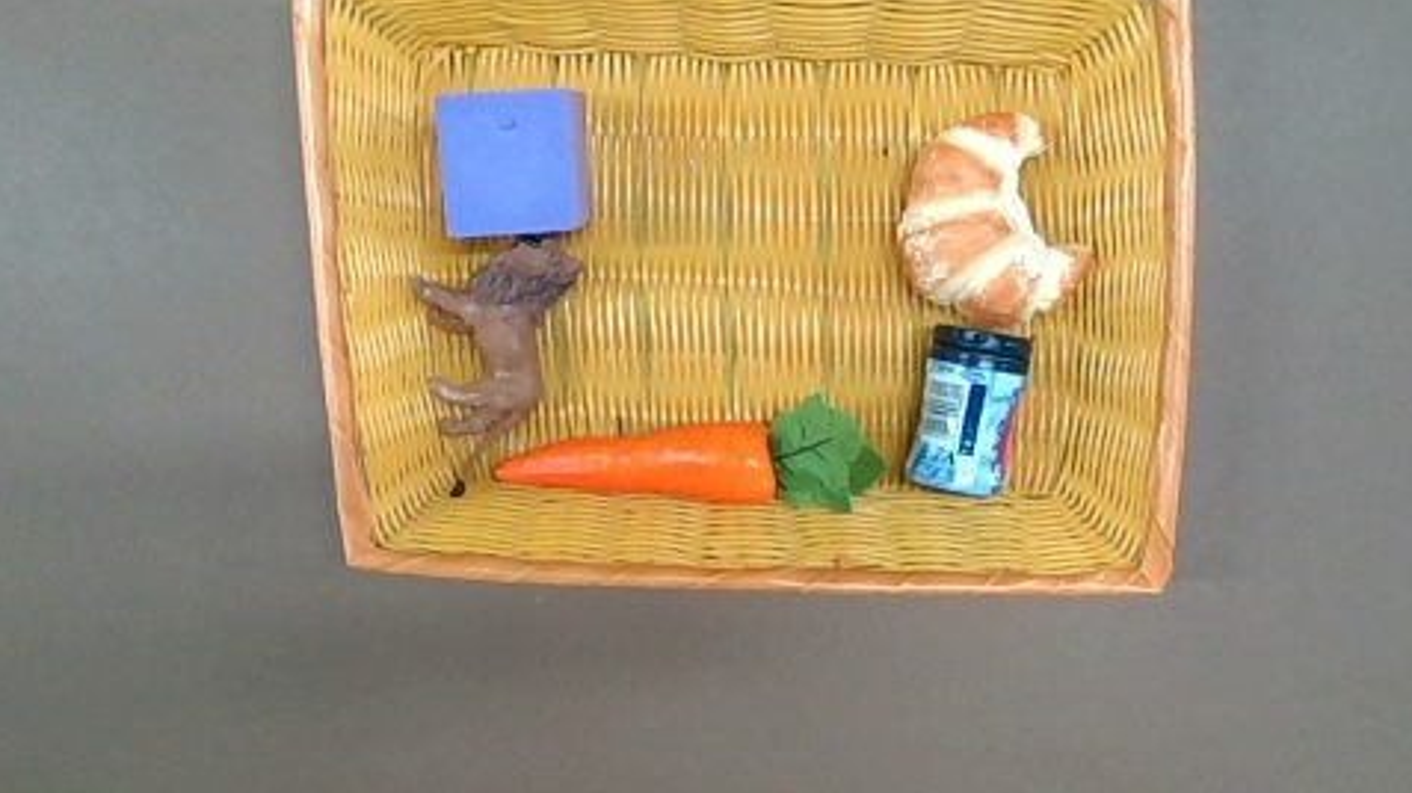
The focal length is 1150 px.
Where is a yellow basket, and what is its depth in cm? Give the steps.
Position in the image: (765, 84)
Edges: (316, 265), (1192, 271)
Apparent size = √((1192 - 316)² + (271 - 265)²) = 876 px
Actual size ≈ 39.4 cm
Distance = focal length · actual size / apparent size = 1150 · 39.4 / 876 = 51.7 cm
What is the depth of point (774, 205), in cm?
56.8
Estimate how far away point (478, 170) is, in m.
0.511
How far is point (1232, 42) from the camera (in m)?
0.553
